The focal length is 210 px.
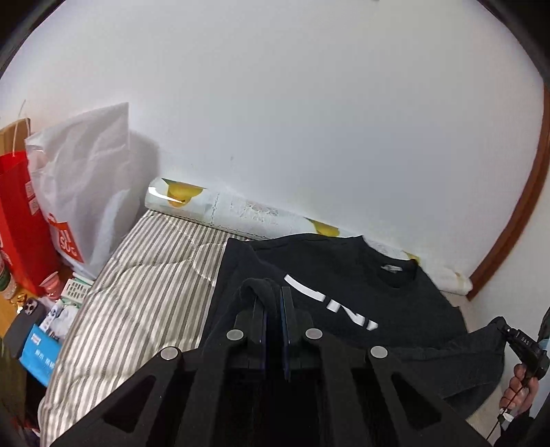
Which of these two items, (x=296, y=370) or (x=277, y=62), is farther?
(x=277, y=62)

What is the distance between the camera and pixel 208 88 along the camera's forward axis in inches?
9.99

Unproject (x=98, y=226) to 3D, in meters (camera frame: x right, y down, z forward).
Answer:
(-0.291, -0.019, 0.263)

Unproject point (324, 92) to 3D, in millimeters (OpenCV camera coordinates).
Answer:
(80, -223, 262)

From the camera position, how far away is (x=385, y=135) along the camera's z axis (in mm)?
297

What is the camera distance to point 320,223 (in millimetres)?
368

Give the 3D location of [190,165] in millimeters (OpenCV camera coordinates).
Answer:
(-141, -124, 327)

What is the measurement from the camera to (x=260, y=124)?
29.4cm

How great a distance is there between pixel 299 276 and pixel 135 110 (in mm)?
384

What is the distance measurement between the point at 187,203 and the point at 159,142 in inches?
5.14

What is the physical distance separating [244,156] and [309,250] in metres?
0.183

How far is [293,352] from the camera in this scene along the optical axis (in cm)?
6.9

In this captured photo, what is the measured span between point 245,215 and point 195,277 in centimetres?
12.2

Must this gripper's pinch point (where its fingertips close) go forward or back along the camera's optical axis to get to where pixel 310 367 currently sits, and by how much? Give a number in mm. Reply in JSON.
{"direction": "back", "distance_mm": 68}

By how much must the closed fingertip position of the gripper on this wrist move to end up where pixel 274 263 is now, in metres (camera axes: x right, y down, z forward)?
(0.002, -0.001, 0.142)

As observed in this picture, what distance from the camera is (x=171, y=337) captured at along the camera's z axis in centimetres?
17.8

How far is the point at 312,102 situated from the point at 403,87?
0.175m

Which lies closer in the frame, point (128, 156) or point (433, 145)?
point (128, 156)

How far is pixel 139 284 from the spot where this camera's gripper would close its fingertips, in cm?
17.4

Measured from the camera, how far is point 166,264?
0.243 meters

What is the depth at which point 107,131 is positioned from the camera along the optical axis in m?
0.203

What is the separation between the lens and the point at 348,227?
0.399 meters

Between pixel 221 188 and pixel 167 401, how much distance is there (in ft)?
1.118

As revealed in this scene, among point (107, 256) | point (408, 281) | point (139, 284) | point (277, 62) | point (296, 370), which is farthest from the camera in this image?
point (408, 281)

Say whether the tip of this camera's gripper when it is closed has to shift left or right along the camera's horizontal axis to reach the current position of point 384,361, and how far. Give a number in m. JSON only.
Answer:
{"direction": "right", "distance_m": 0.040}

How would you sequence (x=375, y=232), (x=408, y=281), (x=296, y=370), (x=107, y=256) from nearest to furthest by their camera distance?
(x=296, y=370) → (x=107, y=256) → (x=408, y=281) → (x=375, y=232)

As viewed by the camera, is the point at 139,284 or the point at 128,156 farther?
the point at 128,156
